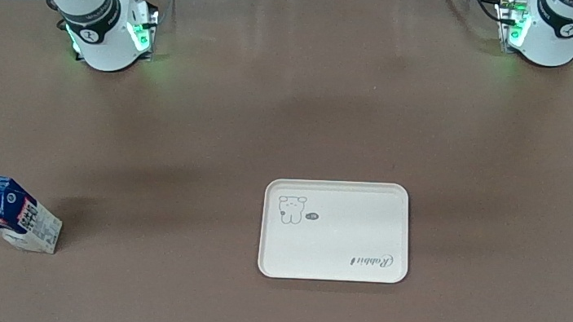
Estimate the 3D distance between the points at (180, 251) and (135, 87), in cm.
43.5
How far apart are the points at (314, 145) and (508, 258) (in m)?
0.482
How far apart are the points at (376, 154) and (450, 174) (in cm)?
16.6
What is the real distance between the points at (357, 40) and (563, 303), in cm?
75.3
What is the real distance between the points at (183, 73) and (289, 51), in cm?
25.8
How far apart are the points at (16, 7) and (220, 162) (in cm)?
71.0
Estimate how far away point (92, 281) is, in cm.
110.5
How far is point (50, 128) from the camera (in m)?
1.236
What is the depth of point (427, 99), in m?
1.240
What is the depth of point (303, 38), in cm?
129.6
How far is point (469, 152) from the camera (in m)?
1.192
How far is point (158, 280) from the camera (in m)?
1.103
